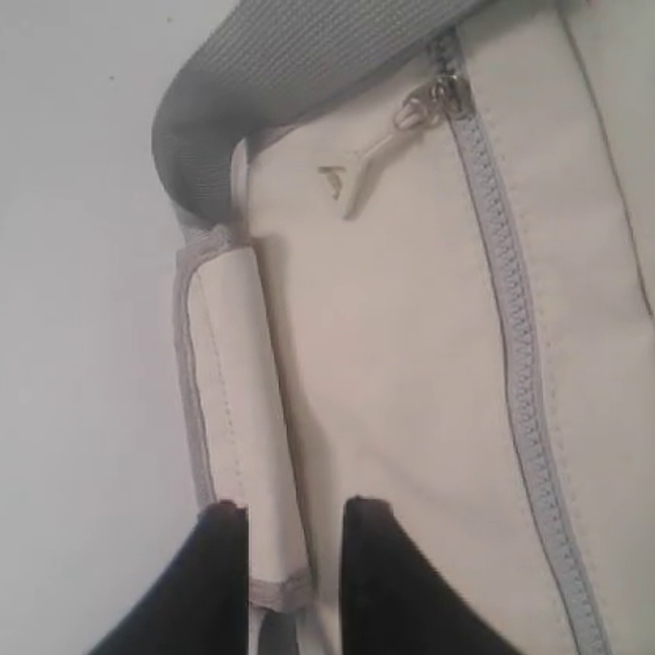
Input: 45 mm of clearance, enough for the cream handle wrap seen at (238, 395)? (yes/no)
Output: Yes
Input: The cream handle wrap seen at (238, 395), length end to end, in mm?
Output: 123
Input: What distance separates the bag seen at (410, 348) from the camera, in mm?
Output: 235
